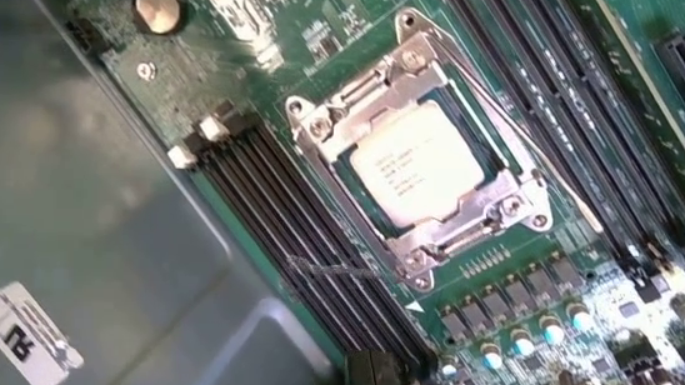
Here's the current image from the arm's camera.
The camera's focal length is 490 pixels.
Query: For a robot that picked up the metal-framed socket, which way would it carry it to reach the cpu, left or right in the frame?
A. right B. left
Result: A
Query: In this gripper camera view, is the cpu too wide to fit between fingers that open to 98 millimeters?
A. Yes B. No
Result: B
